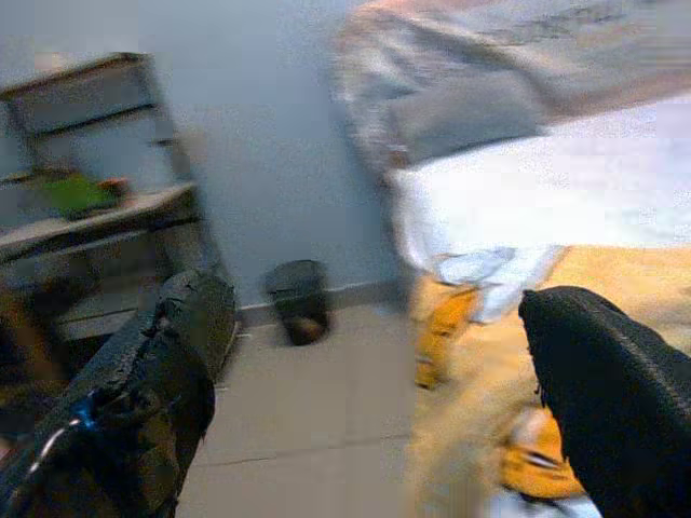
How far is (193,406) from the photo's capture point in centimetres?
7.4

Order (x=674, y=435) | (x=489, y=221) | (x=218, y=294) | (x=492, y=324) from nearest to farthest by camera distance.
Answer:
(x=674, y=435)
(x=218, y=294)
(x=492, y=324)
(x=489, y=221)

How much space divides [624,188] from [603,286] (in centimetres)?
38.5

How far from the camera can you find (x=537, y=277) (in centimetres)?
49.1

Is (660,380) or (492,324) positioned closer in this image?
(660,380)

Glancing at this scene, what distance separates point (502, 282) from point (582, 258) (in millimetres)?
90

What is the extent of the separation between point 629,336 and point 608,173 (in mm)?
854

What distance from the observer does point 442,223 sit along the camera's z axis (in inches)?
31.50

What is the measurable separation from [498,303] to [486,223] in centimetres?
28.3

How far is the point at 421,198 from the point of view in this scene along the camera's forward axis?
96.4cm

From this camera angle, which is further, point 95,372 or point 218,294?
point 218,294

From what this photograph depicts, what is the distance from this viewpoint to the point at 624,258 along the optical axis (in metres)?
0.462

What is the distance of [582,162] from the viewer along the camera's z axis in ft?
2.865

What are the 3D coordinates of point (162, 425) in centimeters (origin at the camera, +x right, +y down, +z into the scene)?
(-2.8, 2.5, 6.6)

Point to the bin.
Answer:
[298, 301]

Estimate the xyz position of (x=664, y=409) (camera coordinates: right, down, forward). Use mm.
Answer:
(44, 21, 61)

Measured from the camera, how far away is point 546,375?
0.091 m

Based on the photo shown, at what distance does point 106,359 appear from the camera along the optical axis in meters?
0.065
